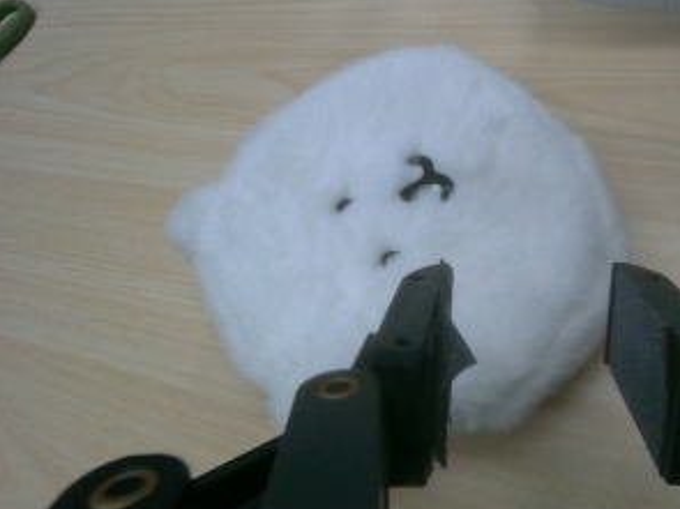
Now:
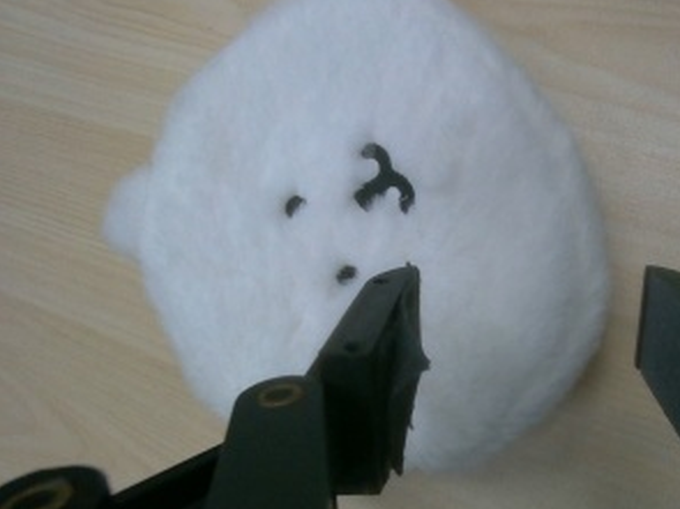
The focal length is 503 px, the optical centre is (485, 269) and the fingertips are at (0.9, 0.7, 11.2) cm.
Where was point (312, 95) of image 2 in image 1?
[369, 120]
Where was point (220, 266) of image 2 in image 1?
[273, 248]
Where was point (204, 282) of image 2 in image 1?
[256, 261]
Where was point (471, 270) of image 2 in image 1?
[502, 244]
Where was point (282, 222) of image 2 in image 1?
[333, 214]
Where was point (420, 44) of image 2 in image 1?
[461, 81]
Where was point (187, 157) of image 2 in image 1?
[256, 168]
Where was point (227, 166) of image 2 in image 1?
[289, 174]
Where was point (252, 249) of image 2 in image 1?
[304, 236]
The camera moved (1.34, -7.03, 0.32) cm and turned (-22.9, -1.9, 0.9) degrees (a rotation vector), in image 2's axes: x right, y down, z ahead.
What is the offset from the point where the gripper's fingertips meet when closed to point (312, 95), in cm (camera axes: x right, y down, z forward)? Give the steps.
Same point in image 1: (369, 120)
Lens distortion: small
With the camera's turn undone = (369, 120) rotated by (22.9, 1.9, -0.9) degrees = (357, -139)
Parallax in y = -139 - 95 = -234 px
Pixels from centre = -139 - 269 = -408 px
Depth = (focal length · move down - pixels from centre · move ahead) / parallax = (503 · (-7.03) - (-408) · 0.32) / (-234) = (-3536.09 - (-130.56)) / (-234) = -3405.53 / (-234) = 14.6 cm
Right of the camera = (x - centre x) · depth / focal length = (312 - 485) · 14.6 / 503 = -5.0 cm
Down from the camera = (y - centre y) · depth / focal length = (95 - 269) · 14.6 / 503 = -5.1 cm
From the fingertips = (right, down, depth) - fingertips = (-5.0, -5.1, 14.6) - (0.9, 0.7, 11.2) = (-5.9, -5.8, 3.4) cm
Between the fingers? no
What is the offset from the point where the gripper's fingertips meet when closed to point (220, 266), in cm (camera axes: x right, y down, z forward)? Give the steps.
Same point in image 1: (273, 248)
Lens distortion: small
With the camera's turn undone = (273, 248) rotated by (22.9, 1.9, -0.9) degrees = (270, 37)
Parallax in y = 37 - 266 = -229 px
Pixels from centre = 37 - 269 = -232 px
Depth = (focal length · move down - pixels from centre · move ahead) / parallax = (503 · (-7.03) - (-232) · 0.32) / (-229) = (-3536.09 - (-74.24)) / (-229) = -3461.85 / (-229) = 15.1 cm
Right of the camera = (x - centre x) · depth / focal length = (220 - 485) · 15.1 / 503 = -8.0 cm
Down from the camera = (y - centre y) · depth / focal length = (266 - 269) · 15.1 / 503 = -0.1 cm
From the fingertips = (right, down, depth) - fingertips = (-8.0, -0.1, 15.1) - (0.9, 0.7, 11.2) = (-8.9, -0.8, 3.9) cm
Between the fingers? no
